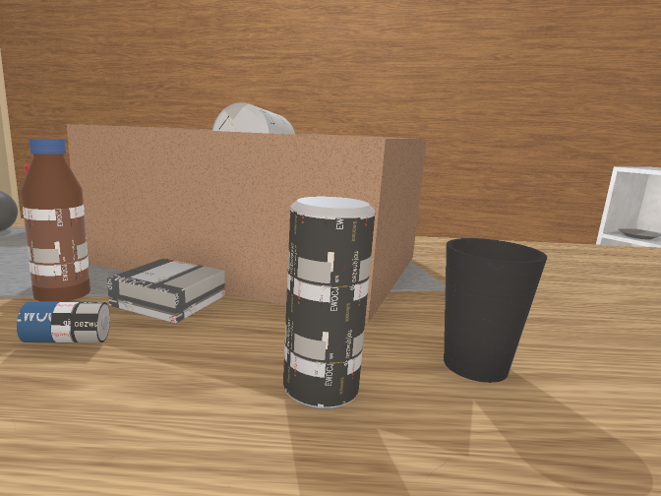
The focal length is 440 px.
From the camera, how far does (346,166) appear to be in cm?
39.3

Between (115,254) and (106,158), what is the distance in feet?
0.374

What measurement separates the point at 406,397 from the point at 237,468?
13.1 cm

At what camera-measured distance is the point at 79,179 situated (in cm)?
50.4

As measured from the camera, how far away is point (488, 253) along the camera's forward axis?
0.370m

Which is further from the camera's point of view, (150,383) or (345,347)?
(150,383)

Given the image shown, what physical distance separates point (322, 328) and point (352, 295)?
1.08 inches

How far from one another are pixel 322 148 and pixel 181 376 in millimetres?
227

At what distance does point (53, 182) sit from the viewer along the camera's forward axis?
38.6 centimetres

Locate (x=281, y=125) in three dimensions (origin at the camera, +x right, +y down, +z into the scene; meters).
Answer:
(-0.065, -0.163, 0.579)

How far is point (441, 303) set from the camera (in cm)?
49.2

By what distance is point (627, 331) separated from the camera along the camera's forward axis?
45.7 centimetres

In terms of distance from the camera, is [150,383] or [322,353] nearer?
[322,353]

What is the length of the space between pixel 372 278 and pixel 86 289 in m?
0.292

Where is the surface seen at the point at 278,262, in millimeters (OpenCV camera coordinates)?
(-52, 14, 437)

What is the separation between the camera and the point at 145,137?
0.458 m

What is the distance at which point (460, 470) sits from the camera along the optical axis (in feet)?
0.812

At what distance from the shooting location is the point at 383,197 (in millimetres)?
402

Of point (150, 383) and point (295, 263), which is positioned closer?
point (295, 263)

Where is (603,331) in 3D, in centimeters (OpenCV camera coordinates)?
(26.4, 8.1, 45.3)

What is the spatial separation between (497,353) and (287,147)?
0.247 m
